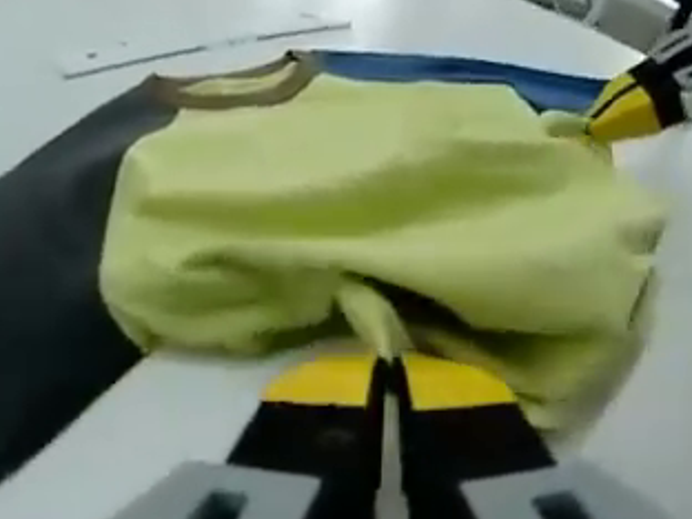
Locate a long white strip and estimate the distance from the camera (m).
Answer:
(198, 45), 0.370 m

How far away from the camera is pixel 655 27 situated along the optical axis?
1.676 m

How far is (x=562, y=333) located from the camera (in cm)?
16.0

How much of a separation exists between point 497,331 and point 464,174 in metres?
0.077

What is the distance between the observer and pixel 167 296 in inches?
6.59

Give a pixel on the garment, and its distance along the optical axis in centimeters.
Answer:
(375, 227), 19.8 centimeters

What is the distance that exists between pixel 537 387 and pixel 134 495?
0.464 feet

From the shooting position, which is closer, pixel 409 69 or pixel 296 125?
pixel 296 125

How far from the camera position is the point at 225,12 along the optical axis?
443mm

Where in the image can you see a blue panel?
(453, 72)

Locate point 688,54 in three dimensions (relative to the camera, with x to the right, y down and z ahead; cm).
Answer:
(22.4, -12.2, 22.3)

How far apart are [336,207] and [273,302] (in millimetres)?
54

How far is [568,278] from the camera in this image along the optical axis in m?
0.160

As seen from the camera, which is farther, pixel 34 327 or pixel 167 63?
pixel 167 63

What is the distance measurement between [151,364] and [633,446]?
0.621 ft

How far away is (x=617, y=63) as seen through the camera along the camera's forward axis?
0.513 metres

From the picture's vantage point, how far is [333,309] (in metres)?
0.179

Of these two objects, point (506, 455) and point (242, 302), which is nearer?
point (506, 455)

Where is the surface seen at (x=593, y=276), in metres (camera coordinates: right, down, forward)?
(0.096, 0.010, 0.166)

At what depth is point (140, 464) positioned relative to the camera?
5.40 inches
